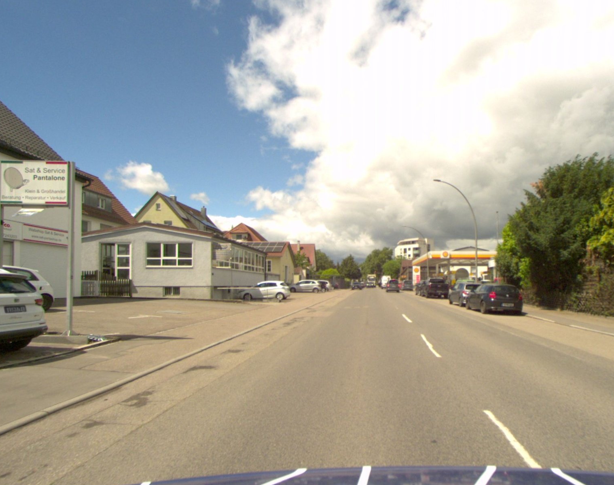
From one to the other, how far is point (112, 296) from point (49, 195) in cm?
1652

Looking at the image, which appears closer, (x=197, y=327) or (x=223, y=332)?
(x=223, y=332)

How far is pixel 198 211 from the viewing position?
59.3 m

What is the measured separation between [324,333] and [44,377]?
693 centimetres

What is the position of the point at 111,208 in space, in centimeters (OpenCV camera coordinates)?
(-1743, -285, 3813)

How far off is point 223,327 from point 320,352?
5.85 m

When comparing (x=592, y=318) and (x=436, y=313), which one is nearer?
(x=592, y=318)

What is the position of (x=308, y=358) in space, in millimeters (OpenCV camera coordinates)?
(81, 2543, 7860)

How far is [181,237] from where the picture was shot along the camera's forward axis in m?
27.4

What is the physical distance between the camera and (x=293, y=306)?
23.0 metres

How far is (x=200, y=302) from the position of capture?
22.7m

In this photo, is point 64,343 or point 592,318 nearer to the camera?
point 64,343

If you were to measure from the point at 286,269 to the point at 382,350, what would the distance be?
3946 centimetres

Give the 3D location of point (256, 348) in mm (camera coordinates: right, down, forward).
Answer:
(-1201, 2692, 9349)

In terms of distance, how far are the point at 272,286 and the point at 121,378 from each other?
929 inches

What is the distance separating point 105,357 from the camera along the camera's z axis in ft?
27.7

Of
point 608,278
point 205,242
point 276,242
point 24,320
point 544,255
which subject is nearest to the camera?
point 24,320

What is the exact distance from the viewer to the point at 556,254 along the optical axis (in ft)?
47.7

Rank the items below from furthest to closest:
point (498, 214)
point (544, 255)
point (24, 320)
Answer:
point (498, 214) > point (544, 255) > point (24, 320)

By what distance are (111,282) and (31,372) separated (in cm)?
1866

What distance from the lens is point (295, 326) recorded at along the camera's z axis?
1347 centimetres

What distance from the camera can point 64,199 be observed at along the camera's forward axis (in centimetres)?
951

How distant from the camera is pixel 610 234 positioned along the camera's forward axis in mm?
12236
